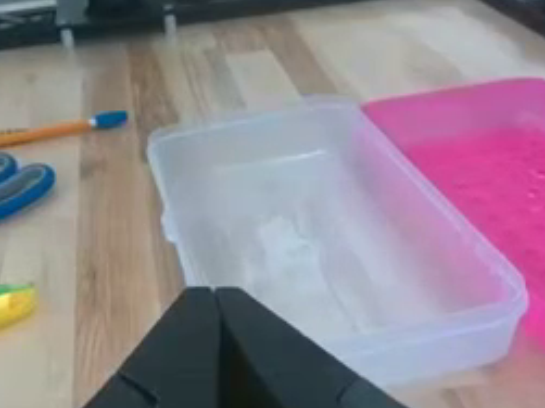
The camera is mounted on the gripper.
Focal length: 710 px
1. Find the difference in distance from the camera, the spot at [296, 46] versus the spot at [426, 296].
30.3 cm.
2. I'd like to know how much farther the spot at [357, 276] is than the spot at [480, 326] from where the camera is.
6.7 cm.
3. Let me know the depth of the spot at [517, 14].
68.6 cm.
